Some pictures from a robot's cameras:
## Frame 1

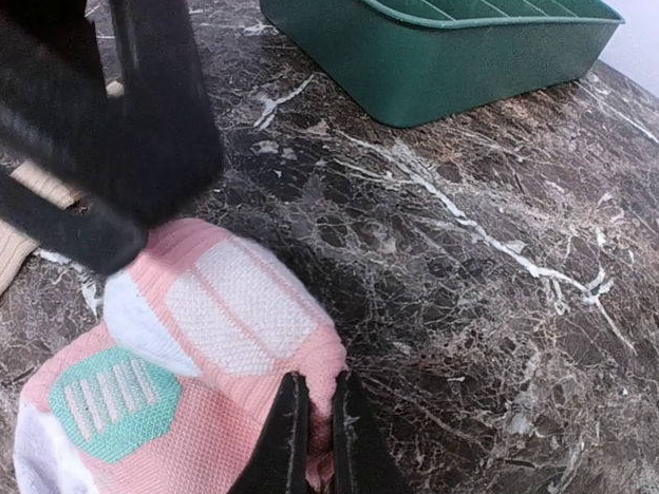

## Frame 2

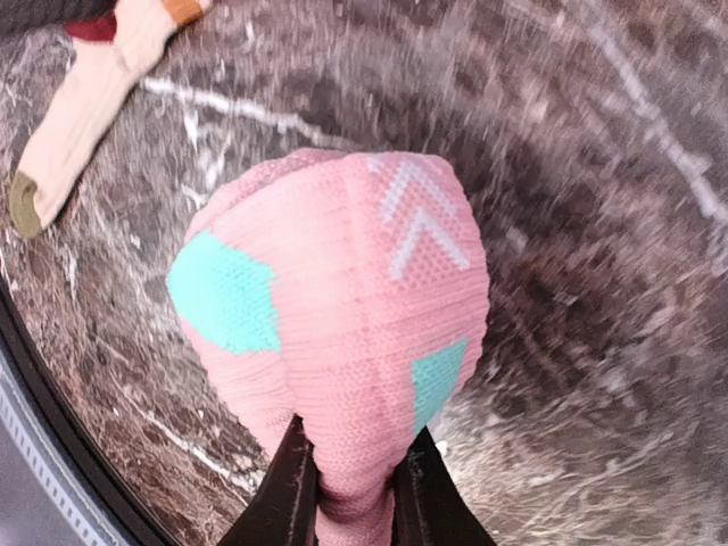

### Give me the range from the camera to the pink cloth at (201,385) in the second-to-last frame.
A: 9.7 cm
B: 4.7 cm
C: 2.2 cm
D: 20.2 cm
A

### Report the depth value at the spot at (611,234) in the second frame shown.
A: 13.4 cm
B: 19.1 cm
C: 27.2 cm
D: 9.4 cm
A

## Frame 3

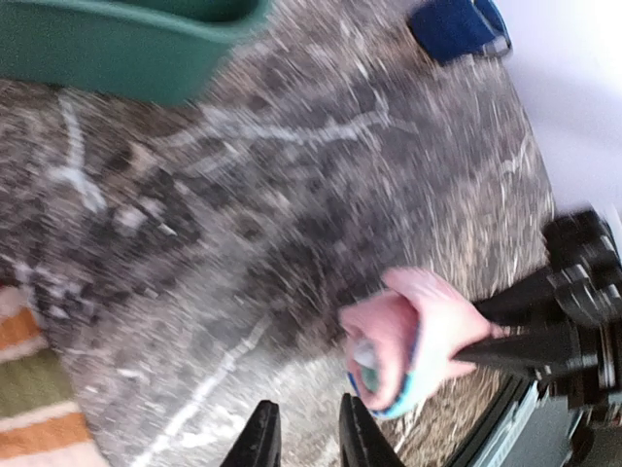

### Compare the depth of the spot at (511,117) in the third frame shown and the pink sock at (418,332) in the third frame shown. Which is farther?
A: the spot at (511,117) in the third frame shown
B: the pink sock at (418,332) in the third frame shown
A

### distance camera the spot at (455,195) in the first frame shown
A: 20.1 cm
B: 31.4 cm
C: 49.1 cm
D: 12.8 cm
A

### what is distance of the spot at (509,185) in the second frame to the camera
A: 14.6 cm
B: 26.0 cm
A

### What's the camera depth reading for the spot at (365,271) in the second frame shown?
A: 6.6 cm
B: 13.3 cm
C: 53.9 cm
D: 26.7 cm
A

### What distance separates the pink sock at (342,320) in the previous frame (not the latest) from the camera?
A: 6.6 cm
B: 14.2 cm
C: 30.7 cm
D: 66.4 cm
A

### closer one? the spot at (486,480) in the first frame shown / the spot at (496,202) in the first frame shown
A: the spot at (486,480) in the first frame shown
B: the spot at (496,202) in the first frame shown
A

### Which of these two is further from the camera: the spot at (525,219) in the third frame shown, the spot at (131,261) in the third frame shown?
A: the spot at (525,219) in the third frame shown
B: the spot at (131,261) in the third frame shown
A

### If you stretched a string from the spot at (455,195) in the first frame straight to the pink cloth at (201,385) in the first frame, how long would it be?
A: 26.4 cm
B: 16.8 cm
B

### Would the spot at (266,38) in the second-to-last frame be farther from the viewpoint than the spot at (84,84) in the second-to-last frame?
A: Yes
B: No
B

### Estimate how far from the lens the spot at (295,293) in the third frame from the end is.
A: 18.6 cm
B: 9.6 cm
B

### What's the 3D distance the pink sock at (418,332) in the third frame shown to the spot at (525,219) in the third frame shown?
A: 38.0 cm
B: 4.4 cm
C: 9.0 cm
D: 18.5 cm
A

